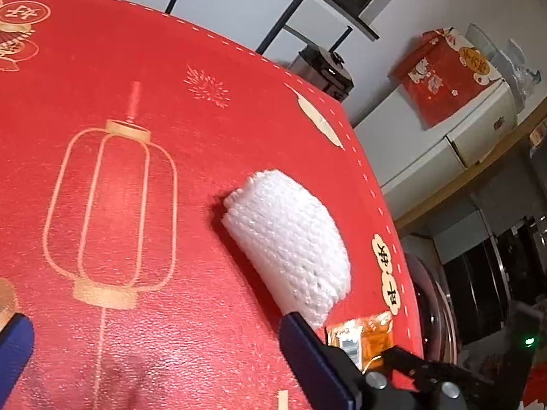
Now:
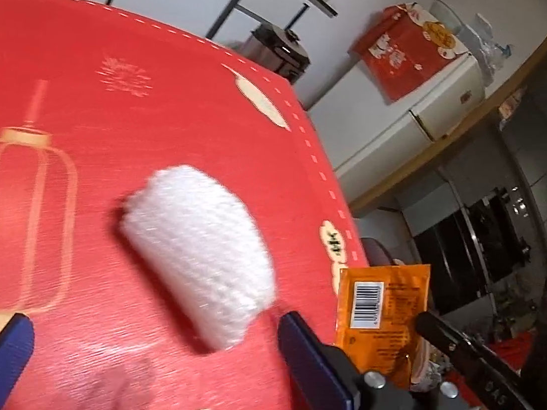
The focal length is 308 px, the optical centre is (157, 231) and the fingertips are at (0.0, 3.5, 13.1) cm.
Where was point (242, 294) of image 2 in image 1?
[326, 282]
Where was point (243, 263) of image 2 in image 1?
[328, 255]
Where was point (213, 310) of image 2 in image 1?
[303, 295]
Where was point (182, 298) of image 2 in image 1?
[274, 285]
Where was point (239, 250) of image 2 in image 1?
[325, 244]
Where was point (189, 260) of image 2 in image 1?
[284, 250]
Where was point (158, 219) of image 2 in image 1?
[258, 213]
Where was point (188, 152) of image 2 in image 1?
[266, 161]
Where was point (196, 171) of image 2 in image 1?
[285, 176]
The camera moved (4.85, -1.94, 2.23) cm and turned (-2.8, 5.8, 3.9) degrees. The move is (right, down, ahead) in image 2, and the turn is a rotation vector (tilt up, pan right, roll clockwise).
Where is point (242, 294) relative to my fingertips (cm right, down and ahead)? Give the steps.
Same point in image 1: (326, 282)
Lens distortion: too large to triangulate
Depth by eye: about 18.0 cm
Right of the camera: about 5.2 cm
Down from the camera: about 3.8 cm
From the fingertips = (right, down, depth) - fingertips = (5.2, 3.8, 18.0) - (0.0, 3.5, 13.1) = (5.2, 0.3, 4.9) cm
Between the fingers? no
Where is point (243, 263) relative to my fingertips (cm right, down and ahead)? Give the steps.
Same point in image 1: (328, 255)
Lens distortion: too large to triangulate
Depth by eye: about 18.5 cm
Right of the camera: about 5.3 cm
Down from the camera: about 2.0 cm
From the fingertips = (right, down, depth) - fingertips = (5.3, 2.0, 18.5) - (0.0, 3.5, 13.1) = (5.3, -1.5, 5.4) cm
Between the fingers? no
